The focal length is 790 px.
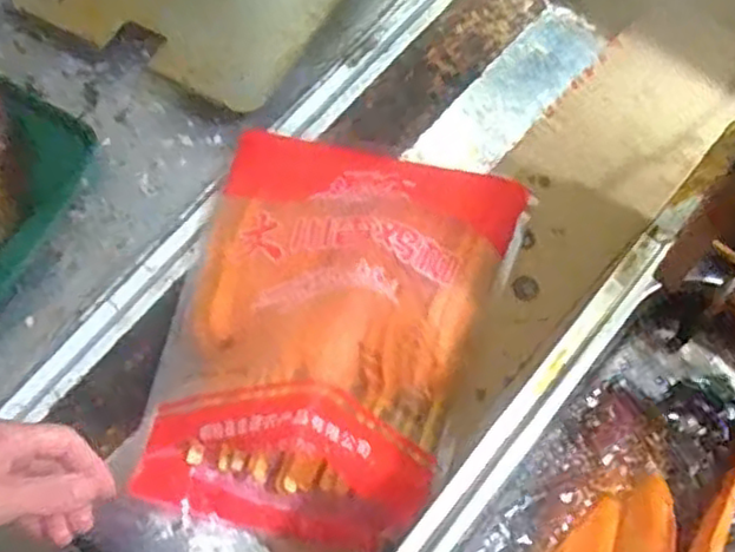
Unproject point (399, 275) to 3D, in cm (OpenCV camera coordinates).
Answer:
(2.4, -0.1, 58.9)

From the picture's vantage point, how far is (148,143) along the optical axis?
0.74m

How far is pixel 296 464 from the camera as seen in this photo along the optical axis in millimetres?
591

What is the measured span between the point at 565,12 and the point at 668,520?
513 millimetres

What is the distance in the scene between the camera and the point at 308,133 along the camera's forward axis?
730 millimetres

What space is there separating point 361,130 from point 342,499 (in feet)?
1.09

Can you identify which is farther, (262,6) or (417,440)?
(262,6)

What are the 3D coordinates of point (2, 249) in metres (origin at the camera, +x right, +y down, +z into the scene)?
(-0.318, -0.023, 0.700)

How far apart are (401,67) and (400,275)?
0.27 m

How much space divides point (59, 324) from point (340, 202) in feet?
0.86

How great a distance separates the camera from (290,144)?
0.72 m

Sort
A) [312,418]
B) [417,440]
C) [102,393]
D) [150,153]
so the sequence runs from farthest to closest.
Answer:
1. [150,153]
2. [102,393]
3. [417,440]
4. [312,418]

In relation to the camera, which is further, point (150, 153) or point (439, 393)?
point (150, 153)

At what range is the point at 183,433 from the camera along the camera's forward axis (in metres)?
0.57

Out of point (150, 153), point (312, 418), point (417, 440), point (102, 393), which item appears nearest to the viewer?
point (312, 418)

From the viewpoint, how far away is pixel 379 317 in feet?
1.89

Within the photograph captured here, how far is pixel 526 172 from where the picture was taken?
71.3 cm

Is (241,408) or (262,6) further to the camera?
(262,6)

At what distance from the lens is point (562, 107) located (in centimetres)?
73.4

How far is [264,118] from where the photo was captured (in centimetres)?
73.5

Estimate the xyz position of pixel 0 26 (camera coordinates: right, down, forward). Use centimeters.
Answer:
(-37.5, -25.5, 81.5)

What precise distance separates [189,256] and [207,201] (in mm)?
55

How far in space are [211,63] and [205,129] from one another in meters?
0.07
